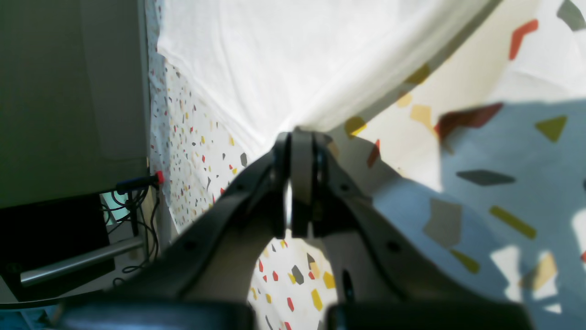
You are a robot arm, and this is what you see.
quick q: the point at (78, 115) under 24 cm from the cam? no
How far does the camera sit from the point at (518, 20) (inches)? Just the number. 2.9
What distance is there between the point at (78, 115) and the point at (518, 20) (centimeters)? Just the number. 73.1
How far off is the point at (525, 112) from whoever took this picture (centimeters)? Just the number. 7.5
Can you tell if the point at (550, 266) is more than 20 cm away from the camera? no
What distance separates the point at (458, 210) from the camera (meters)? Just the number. 0.094
